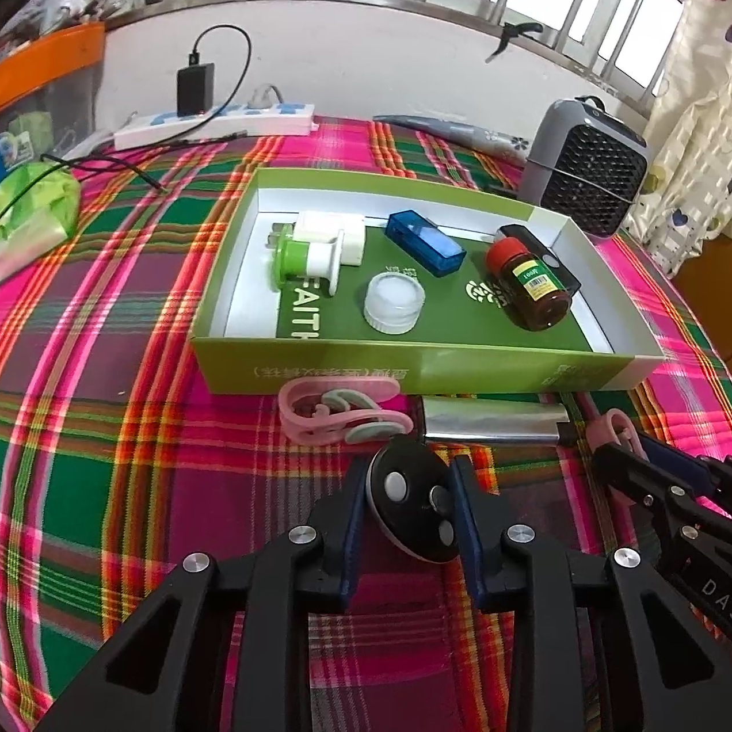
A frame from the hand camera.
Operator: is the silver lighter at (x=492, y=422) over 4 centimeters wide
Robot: no
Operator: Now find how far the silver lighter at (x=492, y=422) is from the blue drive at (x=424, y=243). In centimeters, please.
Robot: approximately 11 centimeters
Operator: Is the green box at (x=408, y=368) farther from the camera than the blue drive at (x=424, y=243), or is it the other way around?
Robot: the blue drive
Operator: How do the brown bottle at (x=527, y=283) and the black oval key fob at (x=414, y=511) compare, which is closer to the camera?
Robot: the black oval key fob
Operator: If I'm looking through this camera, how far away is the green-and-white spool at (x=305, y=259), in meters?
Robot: approximately 0.16 meters
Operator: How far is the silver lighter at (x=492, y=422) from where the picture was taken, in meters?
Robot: approximately 0.15 meters
